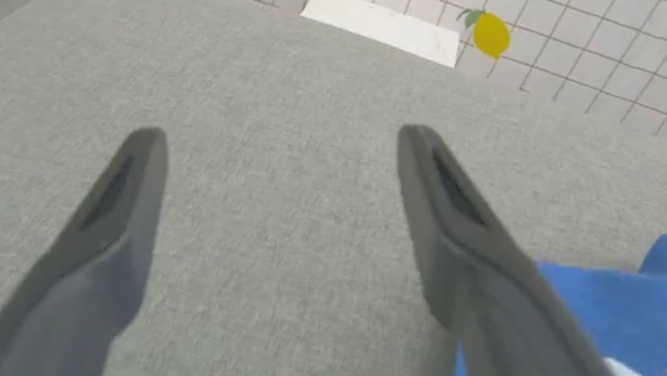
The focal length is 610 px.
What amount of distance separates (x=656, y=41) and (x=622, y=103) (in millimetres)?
99

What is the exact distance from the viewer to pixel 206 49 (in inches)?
13.22

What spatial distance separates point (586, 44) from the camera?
84.8 cm

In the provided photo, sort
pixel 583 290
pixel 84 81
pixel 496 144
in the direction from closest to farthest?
1. pixel 583 290
2. pixel 84 81
3. pixel 496 144

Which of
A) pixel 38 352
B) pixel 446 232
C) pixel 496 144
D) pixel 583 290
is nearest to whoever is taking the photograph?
pixel 38 352

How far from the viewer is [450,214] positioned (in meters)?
0.091

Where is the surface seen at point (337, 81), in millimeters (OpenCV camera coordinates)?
(2, -60, 340)

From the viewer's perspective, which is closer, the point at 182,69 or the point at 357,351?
the point at 357,351

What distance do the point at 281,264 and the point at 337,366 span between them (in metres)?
0.044

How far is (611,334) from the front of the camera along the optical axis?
205mm

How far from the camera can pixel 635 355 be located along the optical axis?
7.74 inches

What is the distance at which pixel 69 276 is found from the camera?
0.252 ft

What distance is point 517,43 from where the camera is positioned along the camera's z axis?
869 mm

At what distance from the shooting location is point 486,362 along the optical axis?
7.6 centimetres

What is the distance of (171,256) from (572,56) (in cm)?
77.2

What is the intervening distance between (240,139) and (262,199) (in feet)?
0.126

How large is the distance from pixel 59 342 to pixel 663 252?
24.2 centimetres

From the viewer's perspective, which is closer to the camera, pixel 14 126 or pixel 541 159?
pixel 14 126

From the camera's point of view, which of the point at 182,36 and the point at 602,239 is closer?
the point at 602,239

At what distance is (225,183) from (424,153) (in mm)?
171

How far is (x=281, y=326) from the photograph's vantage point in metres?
0.219

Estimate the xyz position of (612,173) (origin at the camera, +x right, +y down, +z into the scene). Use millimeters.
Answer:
(146, -9, 343)

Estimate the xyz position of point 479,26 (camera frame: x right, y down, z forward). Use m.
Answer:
(0.203, -0.228, 0.865)
